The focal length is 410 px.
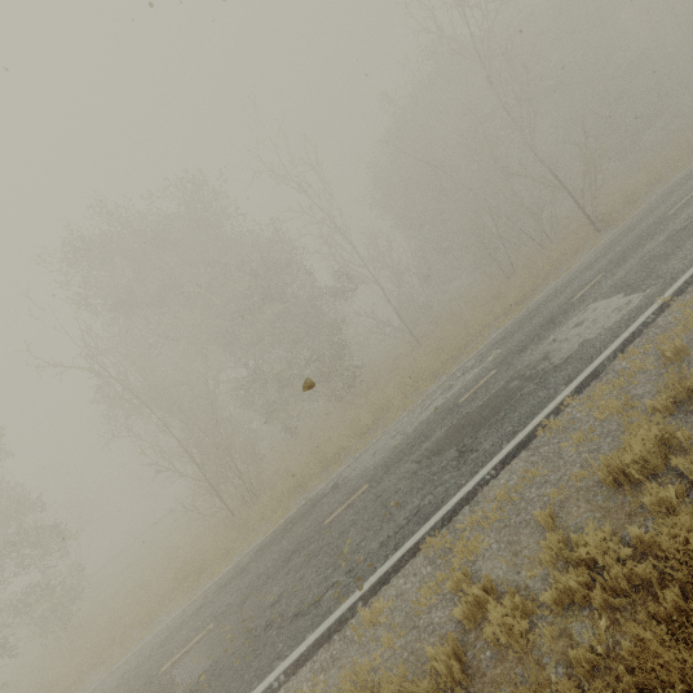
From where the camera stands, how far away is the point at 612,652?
12.7ft

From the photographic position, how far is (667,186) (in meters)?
18.3

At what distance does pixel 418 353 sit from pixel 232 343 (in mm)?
10719

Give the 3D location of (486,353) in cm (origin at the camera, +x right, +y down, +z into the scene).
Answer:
(492, 28, 1444)

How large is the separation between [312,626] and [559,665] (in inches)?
177

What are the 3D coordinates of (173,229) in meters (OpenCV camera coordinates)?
(-10.09, -6.79, 24.49)

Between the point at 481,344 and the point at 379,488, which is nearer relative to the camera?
the point at 379,488

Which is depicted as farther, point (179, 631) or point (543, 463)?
point (179, 631)

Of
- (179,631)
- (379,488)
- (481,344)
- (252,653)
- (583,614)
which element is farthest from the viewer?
(481,344)

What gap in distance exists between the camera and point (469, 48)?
108 feet

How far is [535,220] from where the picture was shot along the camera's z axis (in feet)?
80.8

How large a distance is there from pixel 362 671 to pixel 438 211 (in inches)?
1290

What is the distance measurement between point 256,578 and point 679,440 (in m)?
9.75

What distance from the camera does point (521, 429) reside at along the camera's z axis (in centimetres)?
824

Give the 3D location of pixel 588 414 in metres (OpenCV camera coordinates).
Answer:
(4.40, 1.25, 7.44)

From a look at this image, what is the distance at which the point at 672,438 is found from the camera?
5465 mm

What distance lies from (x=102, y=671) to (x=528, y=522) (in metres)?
15.0

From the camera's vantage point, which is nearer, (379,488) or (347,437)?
(379,488)

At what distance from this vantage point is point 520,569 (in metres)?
5.38

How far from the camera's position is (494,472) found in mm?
7689

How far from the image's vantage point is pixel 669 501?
4.65m

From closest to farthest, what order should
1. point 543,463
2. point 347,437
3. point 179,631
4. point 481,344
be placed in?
1. point 543,463
2. point 179,631
3. point 481,344
4. point 347,437
